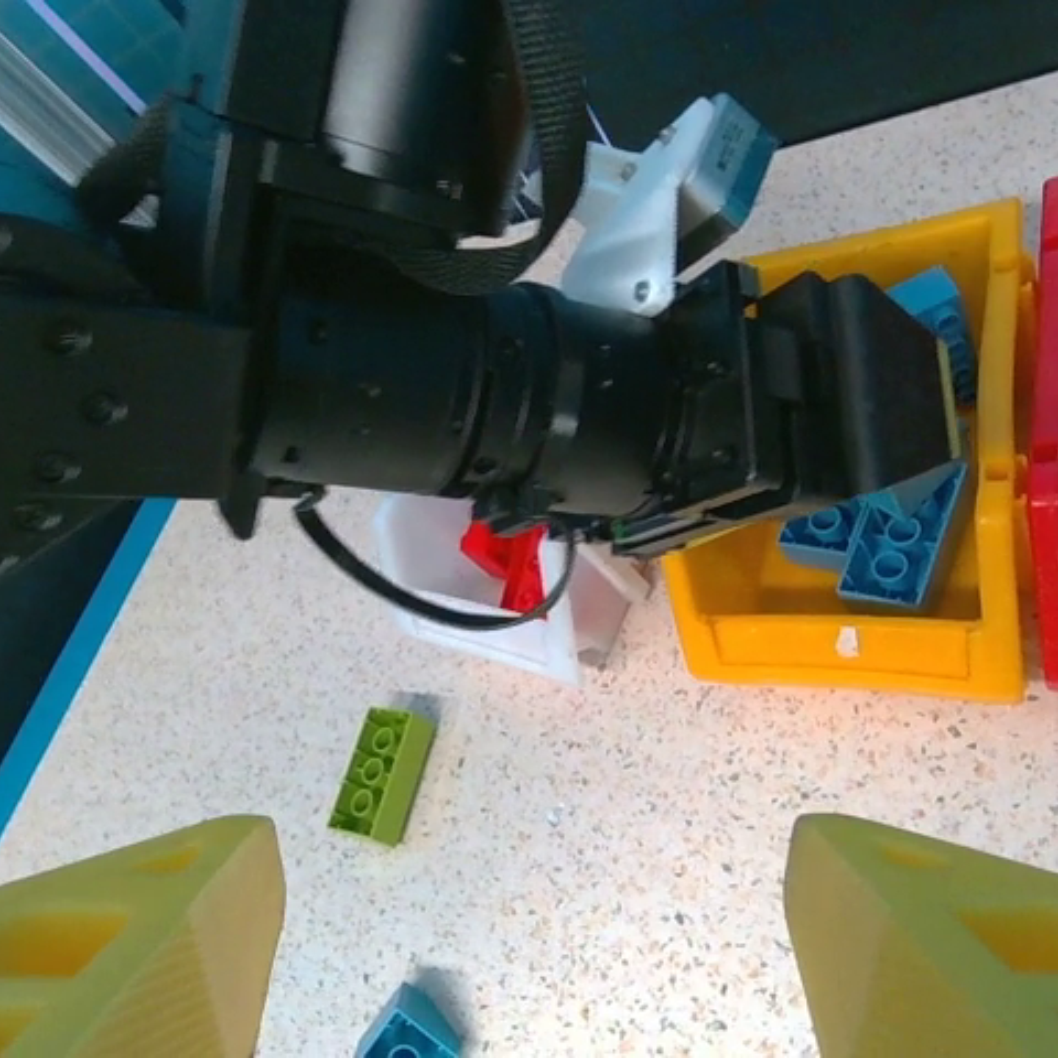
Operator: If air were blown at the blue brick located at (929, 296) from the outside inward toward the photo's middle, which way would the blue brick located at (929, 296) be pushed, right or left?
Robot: left
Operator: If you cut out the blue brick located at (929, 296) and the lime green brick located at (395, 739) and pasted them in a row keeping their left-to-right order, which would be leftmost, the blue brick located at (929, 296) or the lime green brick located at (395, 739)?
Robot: the lime green brick
